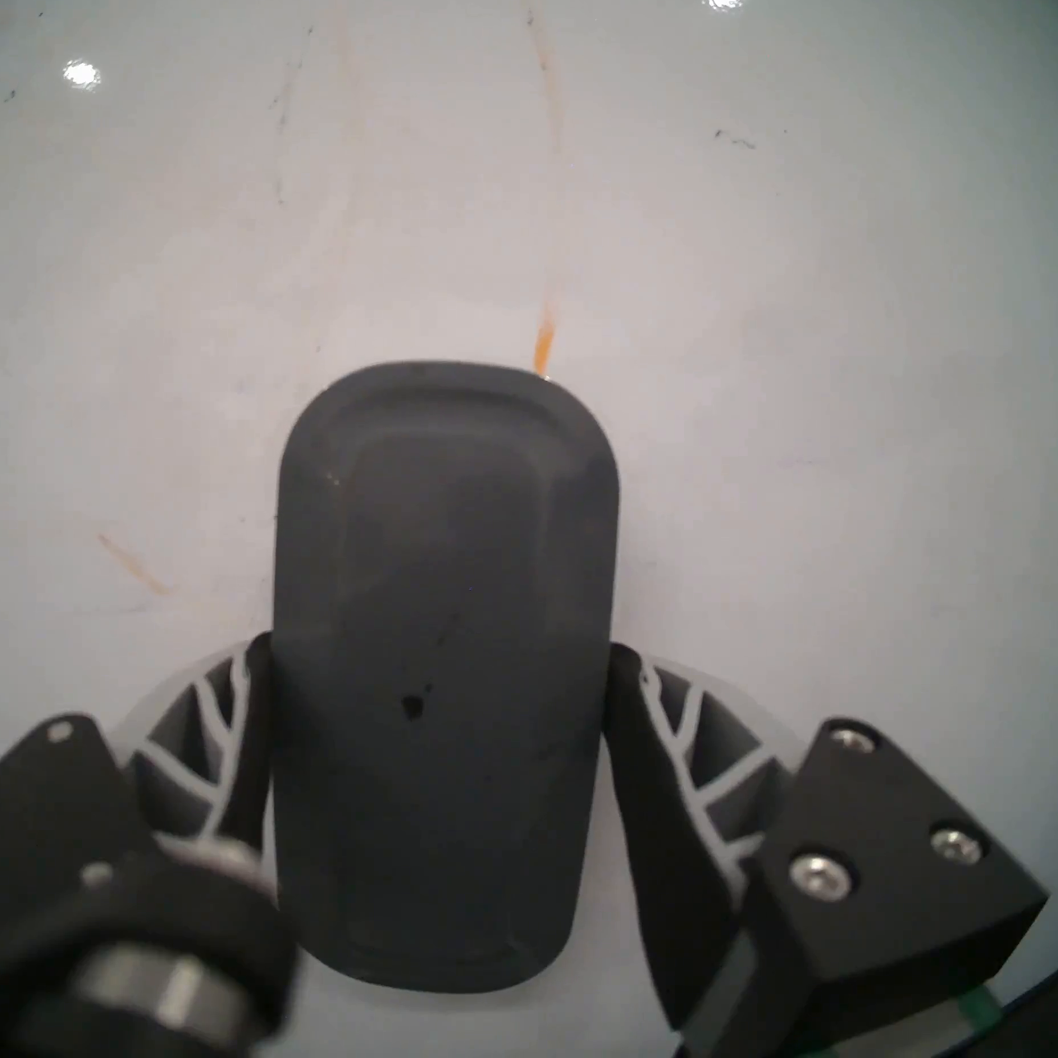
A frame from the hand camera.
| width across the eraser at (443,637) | 6 cm |
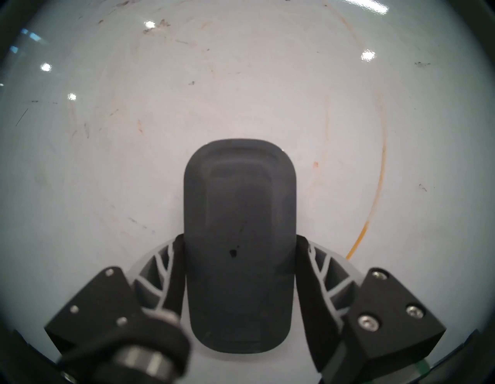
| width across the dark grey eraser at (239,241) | 6 cm |
